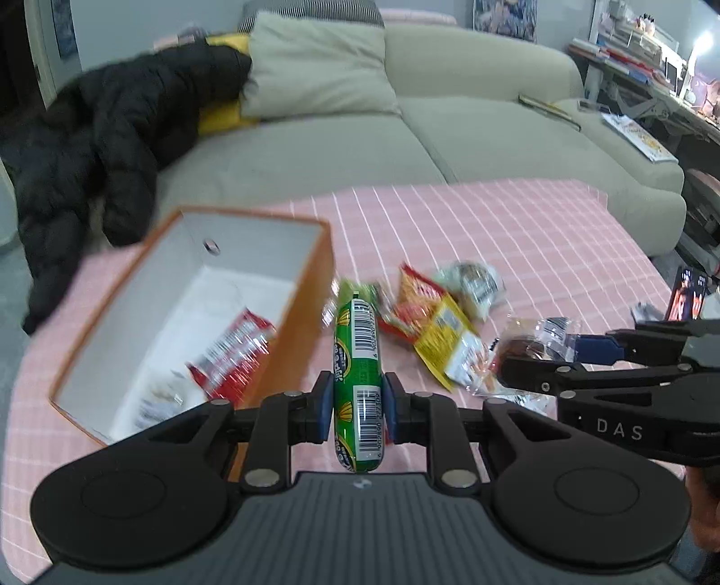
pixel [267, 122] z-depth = 79.4 centimetres
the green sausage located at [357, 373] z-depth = 14.1 centimetres
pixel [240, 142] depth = 72.7 centimetres
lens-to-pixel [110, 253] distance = 50.2 centimetres
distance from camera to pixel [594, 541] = 3.4 centimetres
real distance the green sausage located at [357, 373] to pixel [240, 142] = 78.3 centimetres
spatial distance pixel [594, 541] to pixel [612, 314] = 51.5 centimetres
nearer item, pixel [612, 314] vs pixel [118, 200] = Pixel [612, 314]
